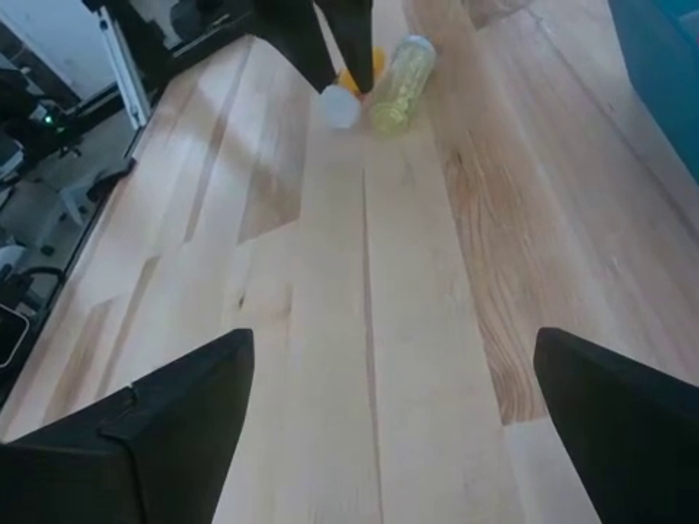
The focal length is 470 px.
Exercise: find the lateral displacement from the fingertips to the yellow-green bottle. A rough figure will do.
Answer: 0.02m right
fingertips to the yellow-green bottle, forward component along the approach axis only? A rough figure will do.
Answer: 0.21m
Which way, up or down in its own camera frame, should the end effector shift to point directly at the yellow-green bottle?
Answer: Up
